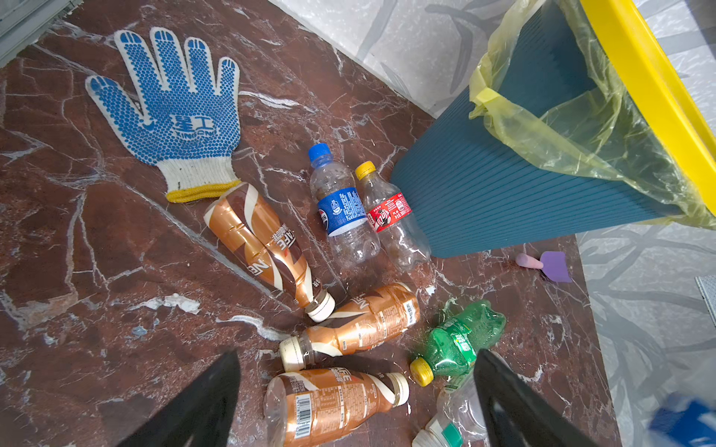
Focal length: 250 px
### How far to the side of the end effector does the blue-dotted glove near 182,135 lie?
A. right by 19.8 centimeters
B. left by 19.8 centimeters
B

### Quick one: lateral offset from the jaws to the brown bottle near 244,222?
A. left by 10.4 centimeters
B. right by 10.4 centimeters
A

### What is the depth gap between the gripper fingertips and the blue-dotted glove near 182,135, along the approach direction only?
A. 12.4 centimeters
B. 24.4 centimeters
B

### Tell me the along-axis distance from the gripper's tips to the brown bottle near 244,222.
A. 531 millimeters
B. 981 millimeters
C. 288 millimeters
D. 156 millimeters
D

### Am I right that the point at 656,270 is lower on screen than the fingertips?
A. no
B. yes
A

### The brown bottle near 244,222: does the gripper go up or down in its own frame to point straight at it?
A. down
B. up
A

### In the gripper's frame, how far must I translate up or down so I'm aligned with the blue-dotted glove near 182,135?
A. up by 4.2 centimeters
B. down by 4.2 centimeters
A

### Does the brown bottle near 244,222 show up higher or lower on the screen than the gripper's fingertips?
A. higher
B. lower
A

